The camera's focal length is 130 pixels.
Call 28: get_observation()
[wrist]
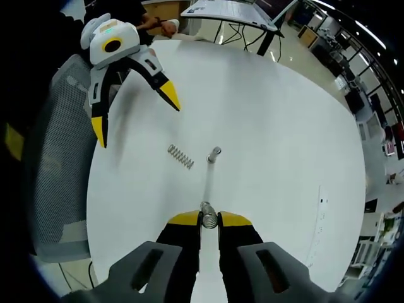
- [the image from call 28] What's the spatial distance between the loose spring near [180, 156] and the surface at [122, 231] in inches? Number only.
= 7.6
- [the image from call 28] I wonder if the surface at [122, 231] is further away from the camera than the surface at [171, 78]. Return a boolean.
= false
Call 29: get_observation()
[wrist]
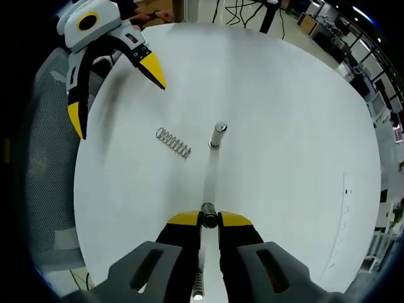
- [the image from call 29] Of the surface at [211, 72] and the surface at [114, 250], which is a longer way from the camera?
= surface at [211, 72]
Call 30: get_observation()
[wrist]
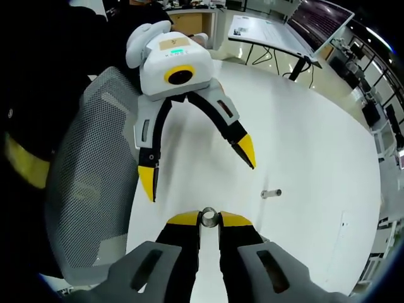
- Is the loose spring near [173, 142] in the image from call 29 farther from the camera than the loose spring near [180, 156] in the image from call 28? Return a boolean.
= false
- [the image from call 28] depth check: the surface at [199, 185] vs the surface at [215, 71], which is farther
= surface at [215, 71]
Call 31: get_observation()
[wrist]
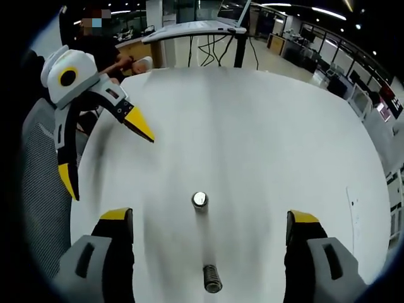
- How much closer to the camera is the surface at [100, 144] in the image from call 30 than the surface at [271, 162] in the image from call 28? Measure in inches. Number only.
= 2.9
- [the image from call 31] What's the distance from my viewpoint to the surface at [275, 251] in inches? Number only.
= 5.0
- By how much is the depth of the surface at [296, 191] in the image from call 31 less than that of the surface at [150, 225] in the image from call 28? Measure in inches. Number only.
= 1.0
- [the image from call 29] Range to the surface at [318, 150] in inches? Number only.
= 7.4
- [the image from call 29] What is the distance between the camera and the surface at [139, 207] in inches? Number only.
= 6.0
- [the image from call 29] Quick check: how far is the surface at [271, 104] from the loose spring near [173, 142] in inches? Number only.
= 6.7
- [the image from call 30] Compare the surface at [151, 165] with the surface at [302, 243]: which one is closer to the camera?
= surface at [151, 165]
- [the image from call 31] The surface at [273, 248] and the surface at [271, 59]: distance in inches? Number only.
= 159.6
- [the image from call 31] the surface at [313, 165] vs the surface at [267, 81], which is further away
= surface at [267, 81]
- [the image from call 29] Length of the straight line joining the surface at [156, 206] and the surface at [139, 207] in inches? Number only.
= 1.0
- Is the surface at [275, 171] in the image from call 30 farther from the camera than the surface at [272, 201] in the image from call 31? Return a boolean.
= true
